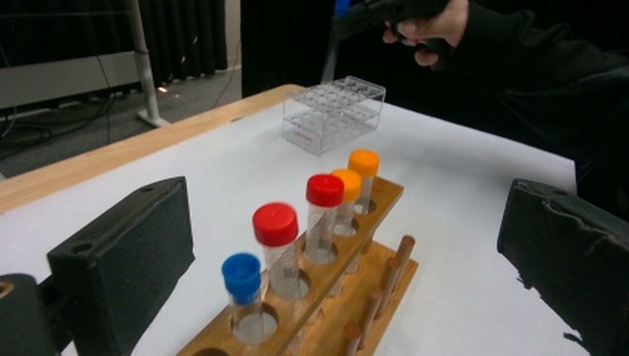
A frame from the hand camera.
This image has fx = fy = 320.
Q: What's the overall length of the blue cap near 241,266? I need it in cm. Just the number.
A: 2.1
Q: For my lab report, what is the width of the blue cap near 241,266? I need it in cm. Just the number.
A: 1.4
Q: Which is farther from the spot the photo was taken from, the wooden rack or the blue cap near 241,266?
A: wooden rack
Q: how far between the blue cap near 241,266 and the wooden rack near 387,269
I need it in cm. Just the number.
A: 11.2
